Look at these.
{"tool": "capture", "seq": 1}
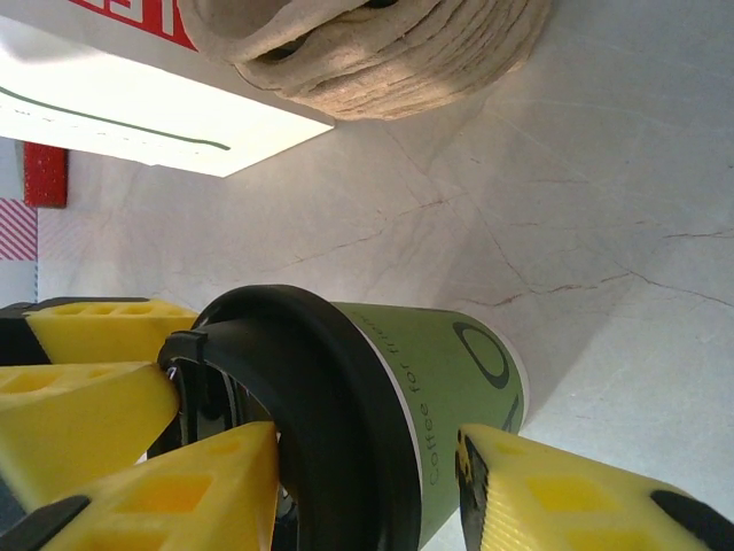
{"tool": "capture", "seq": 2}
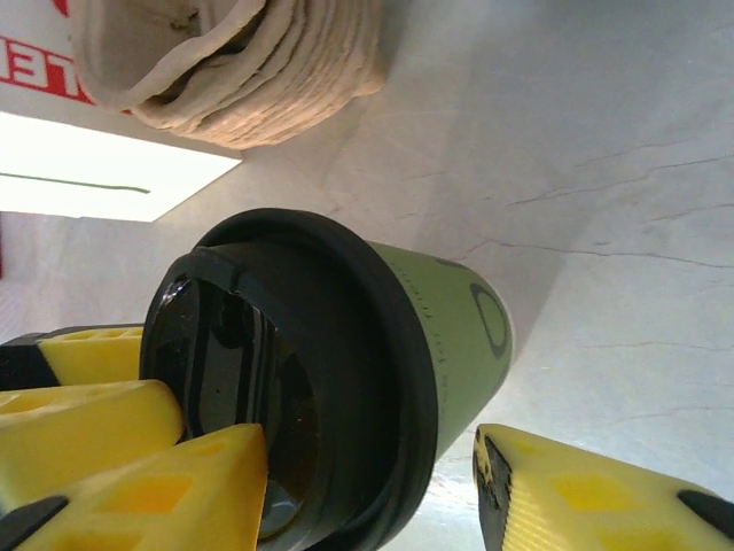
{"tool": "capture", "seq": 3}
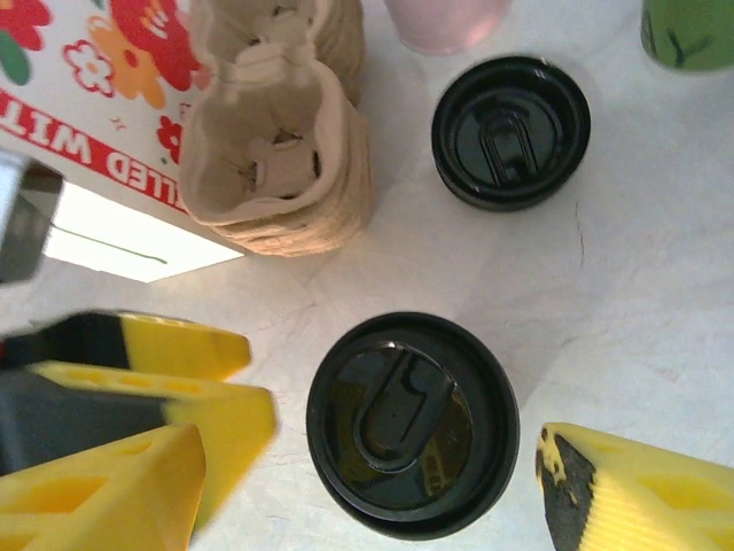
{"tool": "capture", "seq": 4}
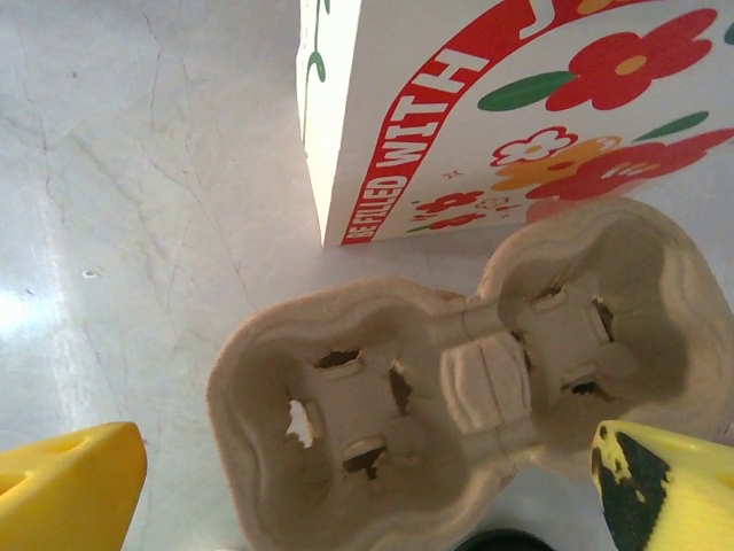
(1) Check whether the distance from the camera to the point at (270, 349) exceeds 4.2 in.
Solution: Yep
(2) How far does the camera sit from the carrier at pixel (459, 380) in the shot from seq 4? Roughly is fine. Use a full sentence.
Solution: The carrier at pixel (459, 380) in the shot from seq 4 sits 7 in from the camera.
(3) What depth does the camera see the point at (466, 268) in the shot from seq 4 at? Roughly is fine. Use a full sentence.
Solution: The distance from the camera to the point at (466, 268) in the shot from seq 4 is 13 in.
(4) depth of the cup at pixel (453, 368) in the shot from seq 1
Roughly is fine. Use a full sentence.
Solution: In camera coordinates, the cup at pixel (453, 368) in the shot from seq 1 has a depth of 5 in.
